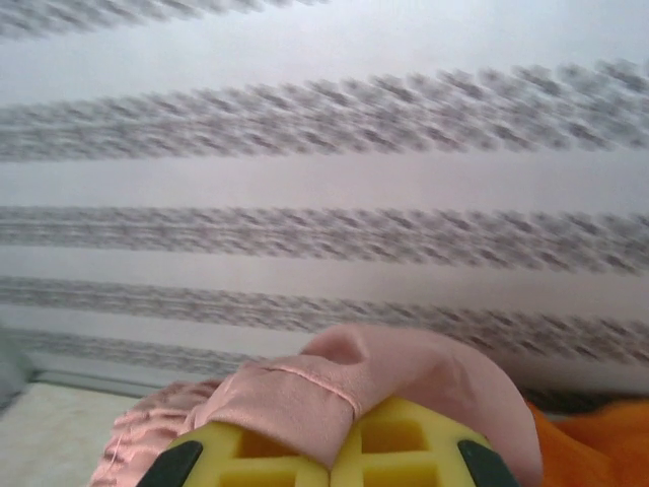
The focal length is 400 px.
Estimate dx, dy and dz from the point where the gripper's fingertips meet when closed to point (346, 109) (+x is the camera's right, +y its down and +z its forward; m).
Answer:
(0.020, -0.166, 0.282)

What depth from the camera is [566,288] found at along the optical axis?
43.0cm

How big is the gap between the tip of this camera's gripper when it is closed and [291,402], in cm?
2.0

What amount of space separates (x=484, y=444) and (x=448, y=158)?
1.148ft

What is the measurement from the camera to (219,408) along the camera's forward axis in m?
0.07

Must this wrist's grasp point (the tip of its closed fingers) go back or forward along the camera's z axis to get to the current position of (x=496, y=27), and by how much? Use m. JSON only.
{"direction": "forward", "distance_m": 0.218}

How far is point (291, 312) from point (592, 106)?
16.10 inches

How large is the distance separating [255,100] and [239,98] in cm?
1.6

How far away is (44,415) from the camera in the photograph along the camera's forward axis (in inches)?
28.09

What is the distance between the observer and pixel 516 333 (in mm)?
482

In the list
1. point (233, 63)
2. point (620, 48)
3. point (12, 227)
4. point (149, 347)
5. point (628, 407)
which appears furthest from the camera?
point (149, 347)

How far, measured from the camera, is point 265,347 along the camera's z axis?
2.013ft

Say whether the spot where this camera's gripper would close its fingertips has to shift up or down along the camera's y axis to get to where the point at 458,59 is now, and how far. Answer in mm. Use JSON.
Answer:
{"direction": "up", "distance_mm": 192}

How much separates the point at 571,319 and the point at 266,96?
16.26 inches

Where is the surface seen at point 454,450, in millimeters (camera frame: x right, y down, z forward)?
(20, 31, 61)

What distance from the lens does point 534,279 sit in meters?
0.43

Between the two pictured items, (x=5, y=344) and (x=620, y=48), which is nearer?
(x=620, y=48)

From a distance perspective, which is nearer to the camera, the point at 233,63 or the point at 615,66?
the point at 615,66

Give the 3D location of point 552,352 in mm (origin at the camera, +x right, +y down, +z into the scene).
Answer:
(280, 129, 486)

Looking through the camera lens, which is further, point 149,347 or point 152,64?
point 149,347

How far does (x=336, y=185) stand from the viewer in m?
0.42

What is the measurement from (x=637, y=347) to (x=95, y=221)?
693mm

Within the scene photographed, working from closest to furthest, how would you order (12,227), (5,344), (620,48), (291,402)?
(291,402) < (620,48) < (12,227) < (5,344)

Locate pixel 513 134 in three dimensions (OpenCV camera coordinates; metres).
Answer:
(0.168, -0.101, 0.353)

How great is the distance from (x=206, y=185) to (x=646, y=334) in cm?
52.4

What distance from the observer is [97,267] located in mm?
596

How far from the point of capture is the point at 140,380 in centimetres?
75.4
